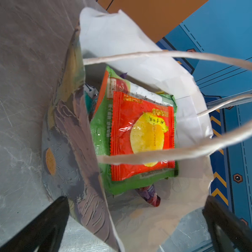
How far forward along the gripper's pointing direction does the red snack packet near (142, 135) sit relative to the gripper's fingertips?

About 77mm

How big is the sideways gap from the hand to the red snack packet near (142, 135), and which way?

6mm right

